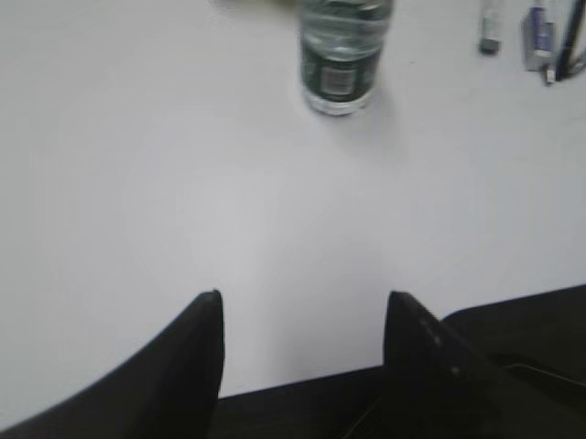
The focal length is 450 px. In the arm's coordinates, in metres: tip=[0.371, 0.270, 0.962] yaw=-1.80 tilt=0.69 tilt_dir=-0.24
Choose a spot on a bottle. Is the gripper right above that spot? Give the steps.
Bottle: at (342, 32)
Where the gripper would land: (295, 344)
Gap right in the picture ≈ 0.024 m
Gap up in the picture ≈ 0.171 m
Picture right, in the arm's axes = (cos(yaw), sin(yaw)) = (cos(-1.80), sin(-1.80)) = (-0.227, -0.974)
Picture up, in the arm's axes = (-sin(yaw), cos(yaw)) = (0.974, -0.227)
Move = gap right * picture right + gap up * picture up = 0.024 * (-0.227, -0.974) + 0.171 * (0.974, -0.227) = (0.161, -0.062) m
New position = tip + move = (0.371, 0.270) + (0.161, -0.062) = (0.532, 0.208) m
Distance to move = sqrt(0.161^2 + (-0.062)^2) = 0.173 m
Lined up (within 0.02 m)? 0.173 >= 0.02, so no
